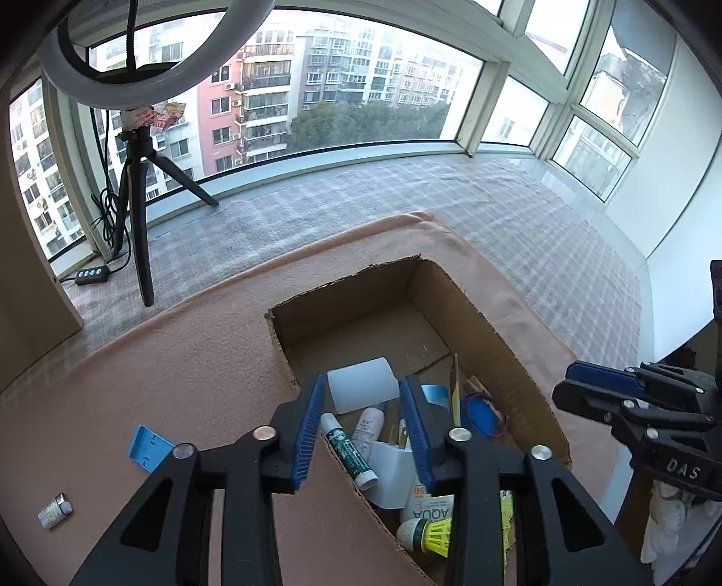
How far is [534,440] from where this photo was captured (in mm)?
207

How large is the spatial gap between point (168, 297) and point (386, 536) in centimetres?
31.1

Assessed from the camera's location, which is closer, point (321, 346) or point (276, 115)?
point (321, 346)

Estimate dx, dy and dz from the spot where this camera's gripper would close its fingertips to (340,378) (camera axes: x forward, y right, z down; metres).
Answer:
(0.001, -0.011, 0.000)

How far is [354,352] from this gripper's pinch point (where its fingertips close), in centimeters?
13.1

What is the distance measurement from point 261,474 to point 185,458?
0.025 meters

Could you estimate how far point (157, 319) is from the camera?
23.8 centimetres

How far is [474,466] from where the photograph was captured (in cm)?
6.1

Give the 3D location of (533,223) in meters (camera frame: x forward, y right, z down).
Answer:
(0.526, 0.388, -0.192)

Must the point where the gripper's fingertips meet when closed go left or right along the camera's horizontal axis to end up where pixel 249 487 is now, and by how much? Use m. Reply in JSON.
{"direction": "left", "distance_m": 0.027}

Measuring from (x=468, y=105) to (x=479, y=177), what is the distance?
0.244 metres

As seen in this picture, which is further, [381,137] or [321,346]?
[381,137]

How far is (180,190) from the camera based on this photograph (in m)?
0.342

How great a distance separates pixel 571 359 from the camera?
1.003 feet

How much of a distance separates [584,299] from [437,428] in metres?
0.517

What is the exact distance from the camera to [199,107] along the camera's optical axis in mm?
276

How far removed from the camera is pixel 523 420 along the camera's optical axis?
217 mm

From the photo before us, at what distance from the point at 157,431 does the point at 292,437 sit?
0.205 metres

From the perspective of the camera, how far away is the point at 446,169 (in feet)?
1.915

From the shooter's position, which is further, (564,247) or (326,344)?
(564,247)

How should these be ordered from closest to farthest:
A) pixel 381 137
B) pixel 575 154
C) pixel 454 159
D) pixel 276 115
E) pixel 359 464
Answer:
pixel 359 464
pixel 276 115
pixel 381 137
pixel 454 159
pixel 575 154

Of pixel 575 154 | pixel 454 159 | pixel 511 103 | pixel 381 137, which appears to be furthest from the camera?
pixel 575 154

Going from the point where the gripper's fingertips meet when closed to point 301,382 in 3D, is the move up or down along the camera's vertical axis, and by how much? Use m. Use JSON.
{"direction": "down", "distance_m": 0.031}

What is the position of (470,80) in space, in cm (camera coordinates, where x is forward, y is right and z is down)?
(51.7, 28.9, -61.0)

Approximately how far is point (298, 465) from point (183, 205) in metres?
0.423

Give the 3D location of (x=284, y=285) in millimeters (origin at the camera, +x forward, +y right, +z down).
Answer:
(297, -86, -25)

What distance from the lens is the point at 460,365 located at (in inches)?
10.68
